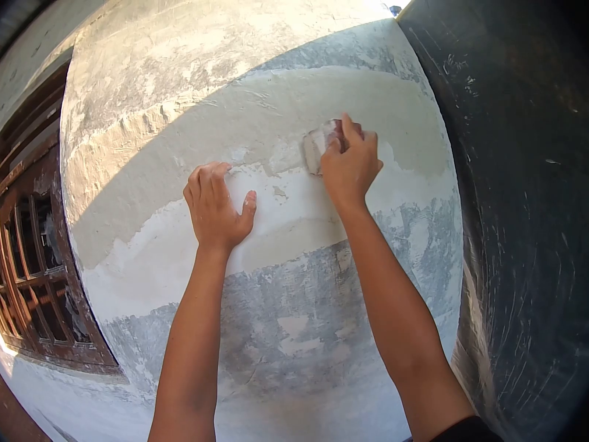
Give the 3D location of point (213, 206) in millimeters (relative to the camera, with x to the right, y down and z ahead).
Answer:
(-116, -22, 311)

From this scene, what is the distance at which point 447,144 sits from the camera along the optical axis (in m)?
0.422

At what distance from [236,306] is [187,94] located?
1.306ft

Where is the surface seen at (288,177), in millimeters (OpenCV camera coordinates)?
(-10, -72, 376)

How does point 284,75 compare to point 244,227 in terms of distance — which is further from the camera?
point 284,75

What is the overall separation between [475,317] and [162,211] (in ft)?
3.137

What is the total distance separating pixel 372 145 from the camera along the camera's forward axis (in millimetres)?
298

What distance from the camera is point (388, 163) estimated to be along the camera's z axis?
404 millimetres

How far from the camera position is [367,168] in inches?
11.29

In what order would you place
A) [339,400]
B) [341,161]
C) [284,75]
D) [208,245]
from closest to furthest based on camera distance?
1. [341,161]
2. [208,245]
3. [284,75]
4. [339,400]

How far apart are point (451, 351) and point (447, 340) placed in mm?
71

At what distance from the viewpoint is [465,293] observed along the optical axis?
1.963ft

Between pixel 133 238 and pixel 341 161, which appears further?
pixel 133 238

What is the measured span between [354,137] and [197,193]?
0.239 metres

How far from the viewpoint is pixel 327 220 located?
1.277 ft

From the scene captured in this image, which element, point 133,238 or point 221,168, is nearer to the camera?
point 221,168

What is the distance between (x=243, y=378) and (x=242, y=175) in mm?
408

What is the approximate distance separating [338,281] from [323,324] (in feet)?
0.296

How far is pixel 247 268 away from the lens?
1.230ft

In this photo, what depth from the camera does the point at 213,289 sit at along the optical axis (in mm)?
279

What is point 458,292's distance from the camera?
0.458 meters

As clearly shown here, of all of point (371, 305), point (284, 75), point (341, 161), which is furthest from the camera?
point (284, 75)

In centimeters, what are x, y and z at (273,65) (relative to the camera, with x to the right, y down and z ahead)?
(-3.4, -29.4, 35.3)
